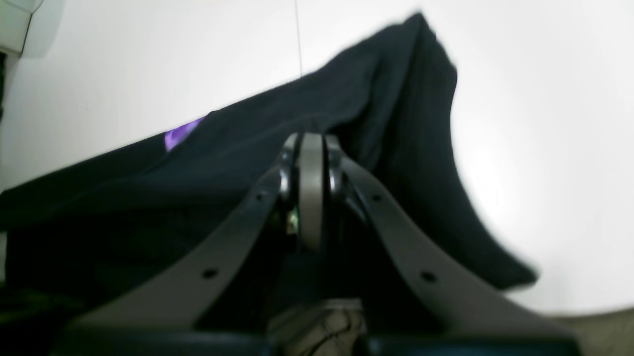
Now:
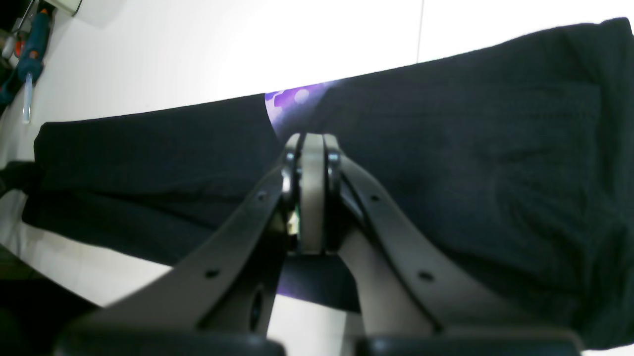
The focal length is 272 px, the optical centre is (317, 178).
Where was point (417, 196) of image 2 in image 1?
[315, 104]
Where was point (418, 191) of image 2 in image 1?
[316, 100]
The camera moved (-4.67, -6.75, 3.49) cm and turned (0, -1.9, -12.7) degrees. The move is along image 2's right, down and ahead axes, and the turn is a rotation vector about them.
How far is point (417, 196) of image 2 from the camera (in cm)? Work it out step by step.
Match in image 1: (315, 104)
Lens distortion: small
Without the rotation = (315, 104) rotated by (0, 1.9, 12.7) degrees = (340, 106)
Shift in y = 106 - 196 = -90 px
Pixels from centre = 106 - 178 = -72 px
Depth = (focal length × move down - pixels from centre × move ahead) / shift = (272 × (-6.75) - (-72) × 3.49) / (-90) = (-1836 - (-251.28)) / (-90) = -1584.72 / (-90) = 17.6 cm
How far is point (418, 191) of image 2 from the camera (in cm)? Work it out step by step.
Match in image 1: (316, 100)
Lens distortion: small
Without the rotation = (316, 100) rotated by (0, 1.9, 12.7) degrees = (342, 103)
Shift in y = 103 - 191 = -88 px
Pixels from centre = 103 - 178 = -75 px
Depth = (focal length × move down - pixels from centre × move ahead) / shift = (272 × (-6.75) - (-75) × 3.49) / (-88) = (-1836 - (-261.75)) / (-88) = -1574.25 / (-88) = 17.9 cm
